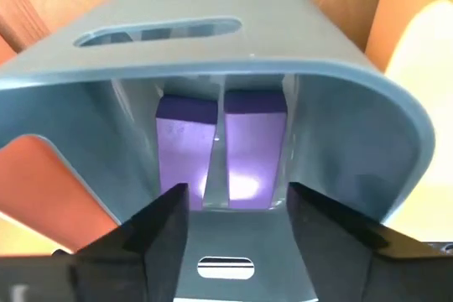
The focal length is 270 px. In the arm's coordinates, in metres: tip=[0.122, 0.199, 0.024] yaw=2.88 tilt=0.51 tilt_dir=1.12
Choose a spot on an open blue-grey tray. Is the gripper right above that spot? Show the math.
Open blue-grey tray: pixel (352, 126)
Going straight down, the gripper lands at: (245, 159)
Error right in the picture ≈ 0.028 m
Error up in the picture ≈ 0.041 m
Picture right, in the arm's axes = (cos(yaw), sin(yaw)) = (cos(2.88), sin(2.88)) = (-0.966, 0.259)
Picture up, in the arm's axes = (-sin(yaw), cos(yaw)) = (-0.259, -0.966)
Move = error right × picture right + error up × picture up = 0.028 × (-0.966, 0.259) + 0.041 × (-0.259, -0.966) = (-0.038, -0.032) m
New position = tip + move = (0.122, 0.199) + (-0.038, -0.032) = (0.084, 0.167) m
Distance to move = √((-0.038)² + (-0.032)²) = 0.050 m
Lined up (within 0.02 m)? 0.050 ≥ 0.02, so no
